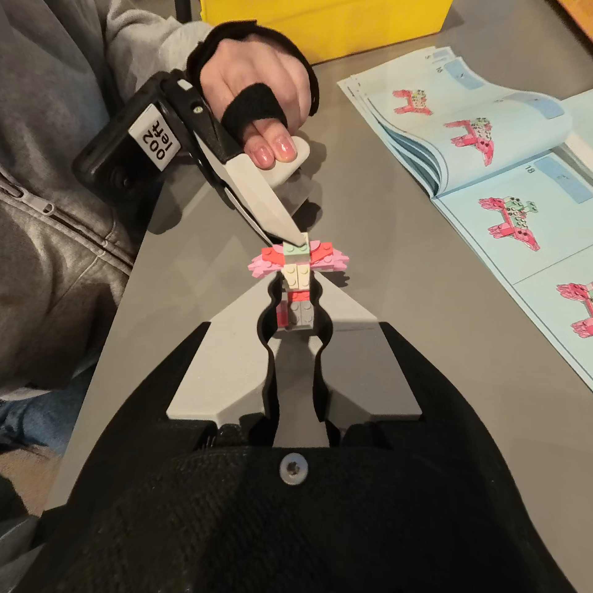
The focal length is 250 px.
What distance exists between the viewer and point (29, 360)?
22.4cm

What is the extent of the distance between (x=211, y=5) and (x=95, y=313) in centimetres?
32.5

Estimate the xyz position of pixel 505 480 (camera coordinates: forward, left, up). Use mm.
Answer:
(52, -44, -38)

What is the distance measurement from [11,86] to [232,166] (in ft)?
0.566

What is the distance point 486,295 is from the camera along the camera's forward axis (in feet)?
0.664

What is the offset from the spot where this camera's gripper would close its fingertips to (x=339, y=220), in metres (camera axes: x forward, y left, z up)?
(0.085, -0.041, 0.059)

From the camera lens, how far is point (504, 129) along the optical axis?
0.706 feet

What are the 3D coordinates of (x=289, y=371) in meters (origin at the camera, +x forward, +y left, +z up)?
(0.197, 0.006, -0.059)

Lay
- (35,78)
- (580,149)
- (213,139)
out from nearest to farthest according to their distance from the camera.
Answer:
(213,139) → (35,78) → (580,149)

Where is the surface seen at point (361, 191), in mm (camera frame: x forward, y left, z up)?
(247, -64, 105)

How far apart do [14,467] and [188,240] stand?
1.176 meters

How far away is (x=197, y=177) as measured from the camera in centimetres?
27.2

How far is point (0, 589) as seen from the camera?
0.419ft

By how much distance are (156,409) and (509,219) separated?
0.290 metres

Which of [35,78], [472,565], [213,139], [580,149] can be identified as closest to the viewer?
[472,565]

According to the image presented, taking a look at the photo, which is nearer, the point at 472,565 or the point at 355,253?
the point at 472,565

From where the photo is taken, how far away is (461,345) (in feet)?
0.629

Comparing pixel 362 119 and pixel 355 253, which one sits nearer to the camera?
pixel 355 253

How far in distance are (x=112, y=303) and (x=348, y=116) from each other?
32.7 cm

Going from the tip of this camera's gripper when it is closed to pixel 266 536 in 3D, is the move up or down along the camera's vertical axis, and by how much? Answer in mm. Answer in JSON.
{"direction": "down", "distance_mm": 54}

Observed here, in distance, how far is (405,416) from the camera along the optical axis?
64 millimetres

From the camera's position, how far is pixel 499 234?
0.708 feet

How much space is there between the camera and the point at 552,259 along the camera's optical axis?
0.206 m

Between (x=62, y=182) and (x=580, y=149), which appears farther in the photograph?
(x=580, y=149)

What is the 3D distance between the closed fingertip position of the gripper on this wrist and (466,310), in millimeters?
146

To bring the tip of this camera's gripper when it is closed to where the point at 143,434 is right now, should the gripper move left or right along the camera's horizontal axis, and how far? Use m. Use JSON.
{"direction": "left", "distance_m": 0.036}

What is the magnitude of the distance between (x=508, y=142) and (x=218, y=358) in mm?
291
